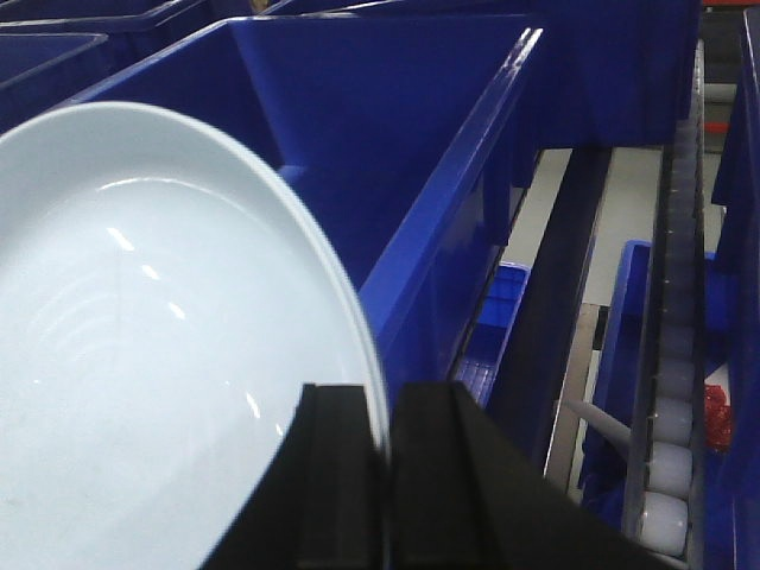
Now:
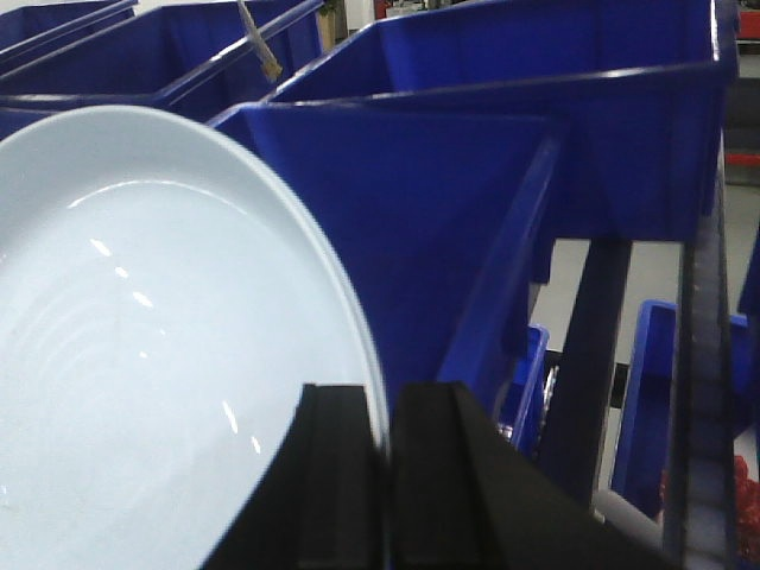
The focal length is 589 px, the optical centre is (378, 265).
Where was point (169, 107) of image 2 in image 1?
[157, 29]
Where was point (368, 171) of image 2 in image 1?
[355, 82]
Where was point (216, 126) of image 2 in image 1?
[205, 36]
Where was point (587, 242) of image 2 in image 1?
[569, 151]
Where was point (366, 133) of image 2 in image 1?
[352, 42]
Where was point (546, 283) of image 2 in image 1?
[529, 190]
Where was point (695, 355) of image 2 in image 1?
[669, 243]
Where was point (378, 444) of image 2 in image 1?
on the gripper
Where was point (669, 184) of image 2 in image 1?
[646, 86]
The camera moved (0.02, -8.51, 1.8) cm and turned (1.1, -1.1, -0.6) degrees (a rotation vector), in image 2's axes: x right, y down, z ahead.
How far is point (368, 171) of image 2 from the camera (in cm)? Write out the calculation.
Same point in image 1: (355, 82)
Lens distortion: small
Corrected for the turn = (355, 82) rotated by (-1.1, 1.1, 0.6) degrees = (368, 94)
Parallax in y = 94 - 171 = -77 px
Pixels from centre = 94 - 265 = -171 px
Depth = (focal length * move down - pixels from centre * move ahead) / parallax = (589 * (-8.51) - (-171) * 1.8) / (-77) = (-5012.39 - (-307.8)) / (-77) = -4704.59 / (-77) = 61.1 cm
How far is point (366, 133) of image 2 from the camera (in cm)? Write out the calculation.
Same point in image 1: (352, 42)
Lens distortion: small
Corrected for the turn = (352, 42) rotated by (-1.1, 1.1, 0.6) degrees = (366, 55)
Parallax in y = 55 - 133 = -78 px
Pixels from centre = 55 - 265 = -210 px
Depth = (focal length * move down - pixels from centre * move ahead) / parallax = (589 * (-8.51) - (-210) * 1.8) / (-78) = (-5012.39 - (-378)) / (-78) = -4634.39 / (-78) = 59.4 cm
